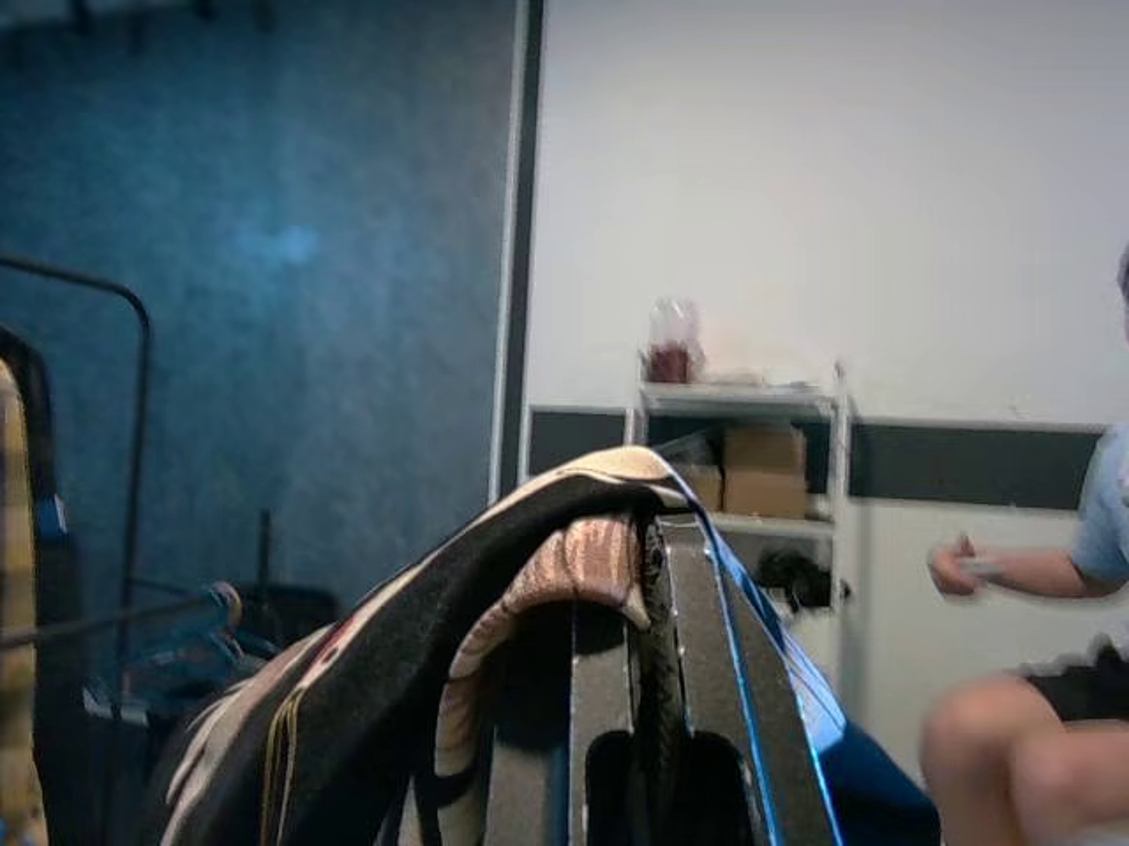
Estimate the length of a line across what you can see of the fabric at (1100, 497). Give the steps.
Actual span ~ 20.1 cm
Endpoints: (1100, 441), (1100, 578)
Span in pixels = 578 - 441 = 137 px
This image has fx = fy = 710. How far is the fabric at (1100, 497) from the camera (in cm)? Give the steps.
Distance from the camera = focal length * actual span / span in pixels = 710 * 20.1 / 137 = 104.2 cm
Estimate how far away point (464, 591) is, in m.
0.081
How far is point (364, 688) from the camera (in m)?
0.077
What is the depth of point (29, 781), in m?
0.735
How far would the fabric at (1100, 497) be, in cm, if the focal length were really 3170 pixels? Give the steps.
Distance from the camera = focal length * actual span / span in pixels = 3170 * 20.1 / 137 = 465.1 cm
